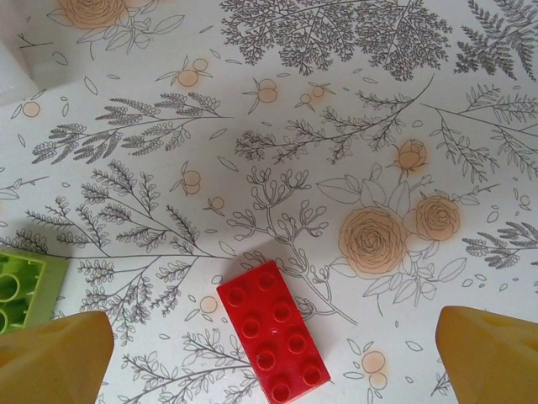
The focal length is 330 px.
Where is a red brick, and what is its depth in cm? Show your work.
Location: (273, 332)
Opposite edges: (244, 348), (303, 320)
Size in pixels = √((303 - 244)² + (348 - 320)²) = 65 px
Physical size ≈ 3.1 cm
Distance = focal length × physical size / size in pixels = 330 × 3.1 / 65 = 15.7 cm
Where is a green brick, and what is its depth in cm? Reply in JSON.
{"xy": [21, 286], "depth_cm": 15.1}
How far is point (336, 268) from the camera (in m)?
0.182
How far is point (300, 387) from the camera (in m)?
0.154
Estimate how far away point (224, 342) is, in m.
0.173
